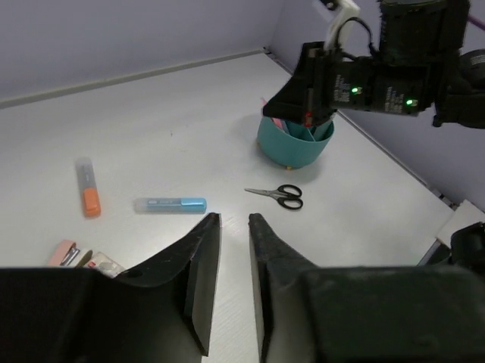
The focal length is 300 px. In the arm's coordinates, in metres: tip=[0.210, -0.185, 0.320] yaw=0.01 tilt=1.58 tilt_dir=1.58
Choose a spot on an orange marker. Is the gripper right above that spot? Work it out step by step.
Orange marker: pixel (92, 206)
Going straight down, the gripper lands at: (182, 347)
Error right in the picture ≈ -0.163 m
Error up in the picture ≈ 0.183 m
Picture right, in the arm's axes = (cos(yaw), sin(yaw)) = (cos(0.01), sin(0.01)) = (1.000, 0.010)
Picture up, in the arm's axes = (-sin(yaw), cos(yaw)) = (-0.010, 1.000)
Move = error right × picture right + error up × picture up = -0.163 × (1.000, 0.010) + 0.183 × (-0.010, 1.000) = (-0.165, 0.181) m
Target = tip + move = (0.210, -0.185) + (-0.165, 0.181) = (0.045, -0.004) m
Length of the move = √((-0.165)² + 0.181²) = 0.245 m
Lined up (within 0.02 m)? 0.245 ≥ 0.02, so no
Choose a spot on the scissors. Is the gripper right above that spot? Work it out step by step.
Scissors: pixel (283, 194)
Going straight down, the gripper lands at: (182, 347)
Error right in the picture ≈ 0.161 m
Error up in the picture ≈ 0.276 m
Picture right, in the arm's axes = (cos(yaw), sin(yaw)) = (cos(0.01), sin(0.01)) = (1.000, 0.010)
Picture up, in the arm's axes = (-sin(yaw), cos(yaw)) = (-0.010, 1.000)
Move = error right × picture right + error up × picture up = 0.161 × (1.000, 0.010) + 0.276 × (-0.010, 1.000) = (0.158, 0.278) m
Target = tip + move = (0.210, -0.185) + (0.158, 0.278) = (0.368, 0.093) m
Length of the move = √(0.158² + 0.278²) = 0.320 m
Lined up (within 0.02 m)? 0.320 ≥ 0.02, so no
